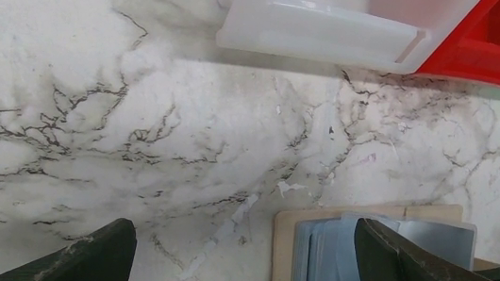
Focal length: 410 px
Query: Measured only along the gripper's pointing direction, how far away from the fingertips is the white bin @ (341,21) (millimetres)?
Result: 94 mm
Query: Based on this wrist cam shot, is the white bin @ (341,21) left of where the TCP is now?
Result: no
